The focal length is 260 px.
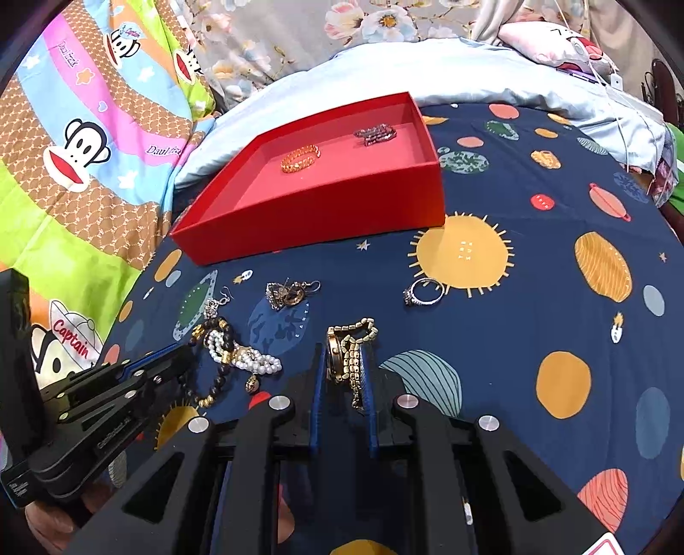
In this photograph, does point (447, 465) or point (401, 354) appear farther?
point (401, 354)

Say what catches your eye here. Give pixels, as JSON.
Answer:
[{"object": "silver ring", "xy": [423, 291]}, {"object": "gold link bracelet", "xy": [352, 354]}]

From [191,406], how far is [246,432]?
131 mm

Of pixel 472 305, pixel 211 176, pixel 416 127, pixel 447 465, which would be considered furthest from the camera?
pixel 211 176

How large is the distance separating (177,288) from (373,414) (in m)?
0.261

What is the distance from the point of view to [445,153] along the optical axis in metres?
0.235

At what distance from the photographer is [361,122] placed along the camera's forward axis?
322 mm

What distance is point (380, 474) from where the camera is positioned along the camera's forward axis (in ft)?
0.331

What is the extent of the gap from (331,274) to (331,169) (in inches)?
6.39

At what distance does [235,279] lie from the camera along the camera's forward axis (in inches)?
8.53

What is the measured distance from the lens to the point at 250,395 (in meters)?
0.148

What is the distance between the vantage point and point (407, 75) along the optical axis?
0.425 meters

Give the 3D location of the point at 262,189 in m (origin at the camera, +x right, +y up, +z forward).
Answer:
(-0.105, 0.127, 0.315)

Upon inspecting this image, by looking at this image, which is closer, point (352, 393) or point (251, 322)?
point (352, 393)

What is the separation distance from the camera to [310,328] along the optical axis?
16.5 centimetres

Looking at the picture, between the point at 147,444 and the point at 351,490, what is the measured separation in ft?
0.564

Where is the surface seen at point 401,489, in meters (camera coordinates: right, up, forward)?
(0.026, -0.092, 0.093)

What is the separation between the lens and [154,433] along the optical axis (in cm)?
14.7
